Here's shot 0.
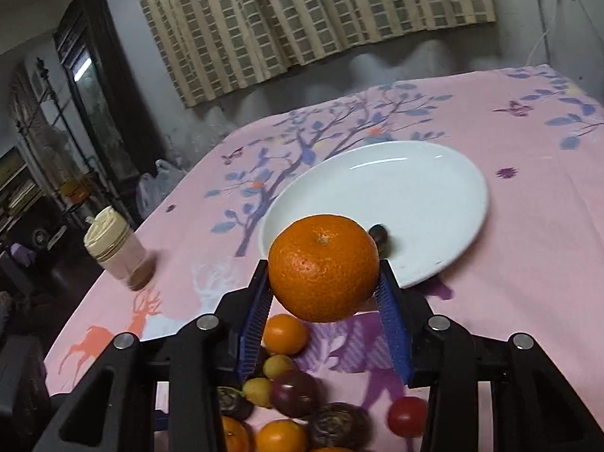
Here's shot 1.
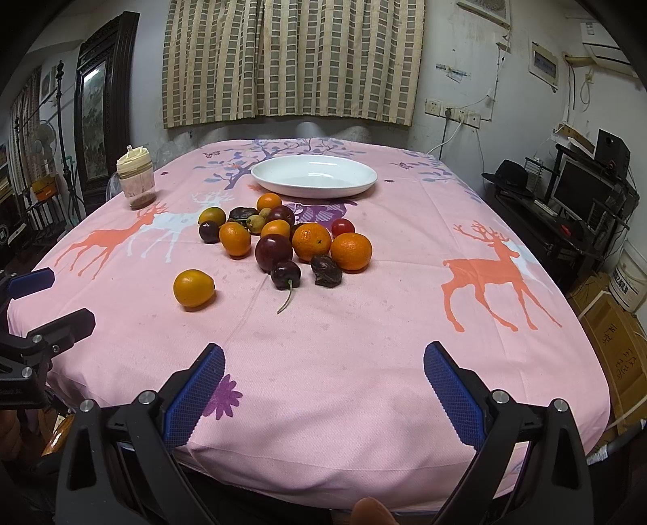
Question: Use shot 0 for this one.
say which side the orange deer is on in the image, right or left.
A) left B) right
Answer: A

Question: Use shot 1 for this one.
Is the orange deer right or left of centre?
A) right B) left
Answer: A

